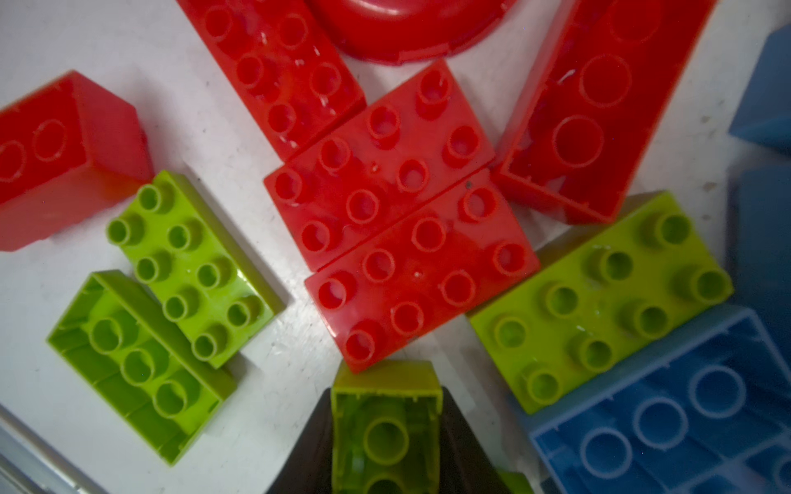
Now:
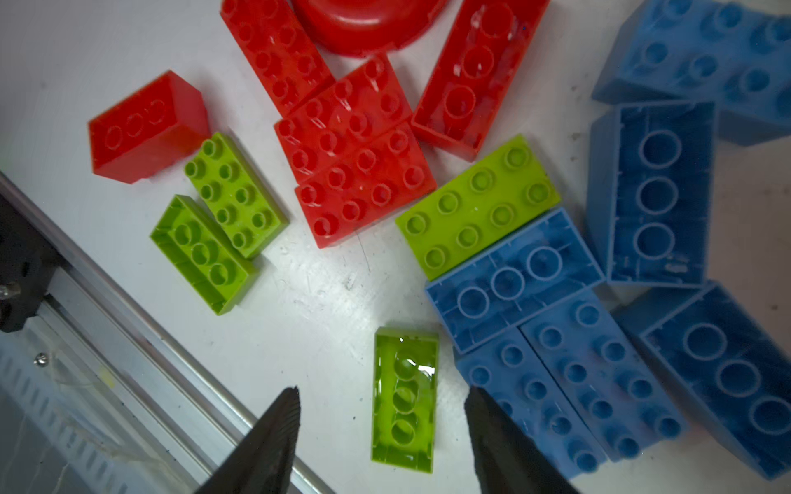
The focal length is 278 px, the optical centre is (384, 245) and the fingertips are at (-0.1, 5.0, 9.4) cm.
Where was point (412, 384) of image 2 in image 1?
out of view
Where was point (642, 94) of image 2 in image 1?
out of view
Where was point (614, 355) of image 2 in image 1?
out of view
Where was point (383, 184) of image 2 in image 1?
[461, 271]
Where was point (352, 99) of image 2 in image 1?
[399, 134]
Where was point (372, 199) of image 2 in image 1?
[444, 296]
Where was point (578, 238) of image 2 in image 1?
[775, 356]
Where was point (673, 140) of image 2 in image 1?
out of view
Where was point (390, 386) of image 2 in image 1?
out of view
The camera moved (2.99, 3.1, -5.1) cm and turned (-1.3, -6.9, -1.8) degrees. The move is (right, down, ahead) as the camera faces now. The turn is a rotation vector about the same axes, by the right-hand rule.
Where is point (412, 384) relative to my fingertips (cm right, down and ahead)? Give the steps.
Same point in image 1: out of view, so can't triangulate
Estimated depth: about 13.9 cm
Right of the camera: about 1.4 cm
Down from the camera: about 6.6 cm
From the fingertips = (right, down, depth) - fingertips = (1.4, 6.6, 13.9) - (-0.1, 5.0, 9.4) = (1.5, 1.6, 4.5) cm
Would the fingertips close on that exact spot? no
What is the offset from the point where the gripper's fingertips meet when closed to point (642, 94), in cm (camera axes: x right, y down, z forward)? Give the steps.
Same point in image 1: out of view, so can't triangulate
Estimated depth: about 11.0 cm
Right of the camera: about 10.3 cm
Down from the camera: about -5.6 cm
From the fingertips = (right, down, depth) - fingertips = (10.3, -5.6, 11.0) - (-0.1, 5.0, 9.4) = (10.4, -10.6, 1.6) cm
Would the fingertips close on that exact spot? no
